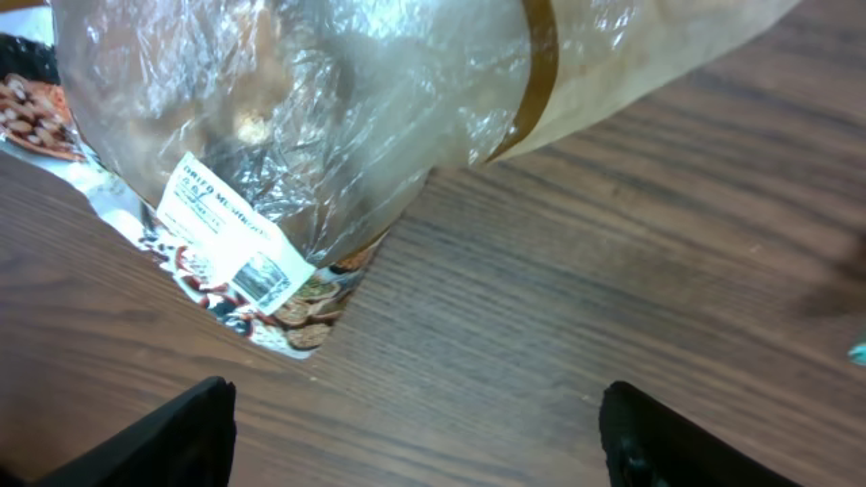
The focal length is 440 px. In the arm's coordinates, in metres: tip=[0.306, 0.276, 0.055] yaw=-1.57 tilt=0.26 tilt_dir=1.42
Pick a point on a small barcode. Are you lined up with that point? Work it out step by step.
Small barcode: pixel (263, 282)
Going straight down, the gripper lands at: (476, 277)
Error right in the picture ≈ -0.062 m
Error up in the picture ≈ 0.005 m
Picture right, in the arm's axes = (cos(yaw), sin(yaw)) = (cos(-1.57), sin(-1.57)) = (0.001, -1.000)
Picture up, in the arm's axes = (-sin(yaw), cos(yaw)) = (1.000, 0.001)
Move = error right × picture right + error up × picture up = -0.062 × (0.001, -1.000) + 0.005 × (1.000, 0.001) = (0.005, 0.062) m
Goal = tip + move = (0.306, 0.276) + (0.005, 0.062) = (0.311, 0.338) m
Length of the move = √(0.005² + 0.062²) = 0.062 m
Lined up (within 0.02 m)? 0.062 ≥ 0.02, so no
